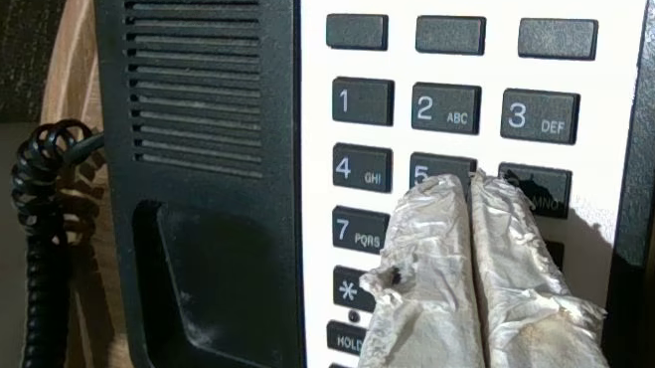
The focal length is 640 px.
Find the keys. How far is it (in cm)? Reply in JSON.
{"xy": [446, 107], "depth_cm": 13.5}
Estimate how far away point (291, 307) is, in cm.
16.9
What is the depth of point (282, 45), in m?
0.149
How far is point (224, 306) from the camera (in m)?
0.193
